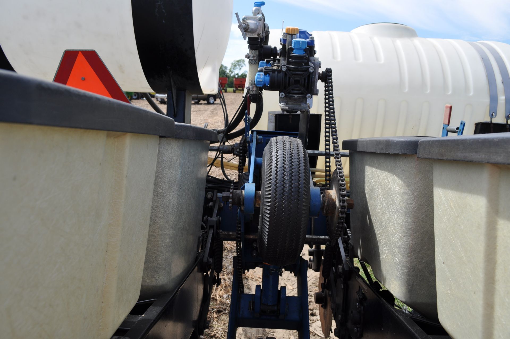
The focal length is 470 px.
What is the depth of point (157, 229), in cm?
160.3
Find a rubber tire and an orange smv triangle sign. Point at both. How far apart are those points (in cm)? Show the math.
Rubber tire: pixel (283, 201), depth ≈ 167.1 cm
Orange smv triangle sign: pixel (88, 74), depth ≈ 179.9 cm
Gap in the image plane ≈ 89.0 cm
Depth gap = 179.9 − 167.1 = 12.8 cm
Distance = √(gap in the image plane² + depth gap²) = √(89.0² + 12.8²) = 89.9 cm
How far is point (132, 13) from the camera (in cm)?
235.4
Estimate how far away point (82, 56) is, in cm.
178.0
